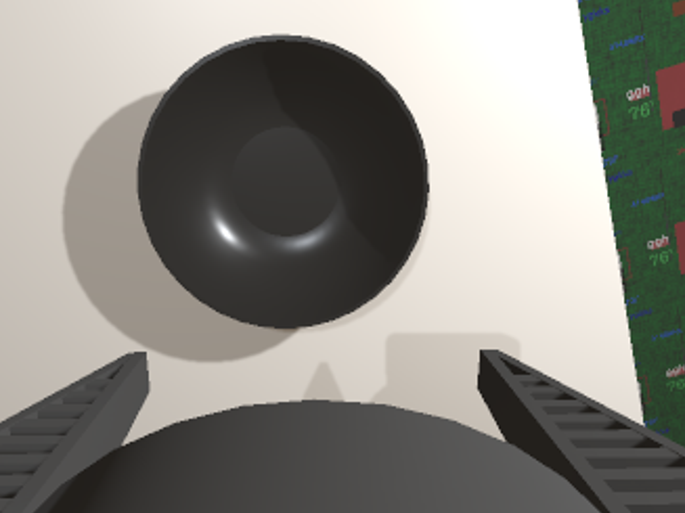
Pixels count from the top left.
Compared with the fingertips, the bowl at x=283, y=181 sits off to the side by 0.020 m left.
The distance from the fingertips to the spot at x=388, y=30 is 0.318 m.
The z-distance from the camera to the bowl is 0.412 m.
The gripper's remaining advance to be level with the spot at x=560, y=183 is 0.297 m.
